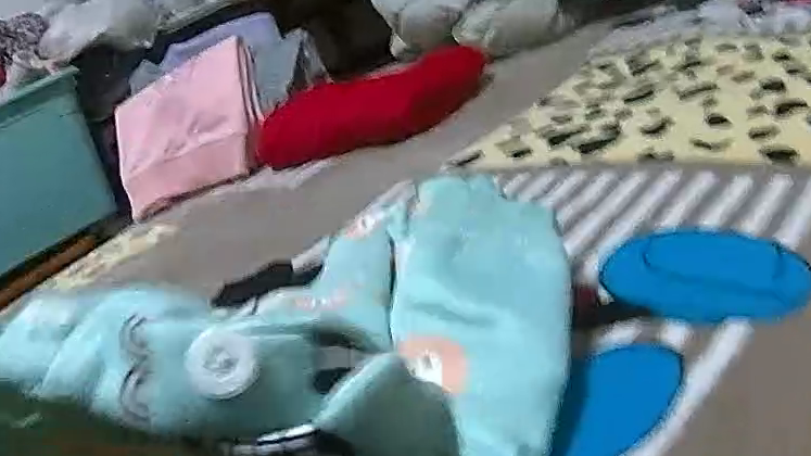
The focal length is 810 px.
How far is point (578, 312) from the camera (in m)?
0.354
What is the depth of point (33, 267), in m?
1.406
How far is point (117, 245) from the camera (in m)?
0.834
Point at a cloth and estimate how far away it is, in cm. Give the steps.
Location: (327, 119)
Opposite edges: (258, 142), (481, 77)
Span in the image = √((481 - 258)² + (142 - 77)²) = 232 px
Physical span ≈ 23.9 cm
Distance from the camera = focal length × physical span / span in the image = 810 × 23.9 / 232 = 83.4 cm
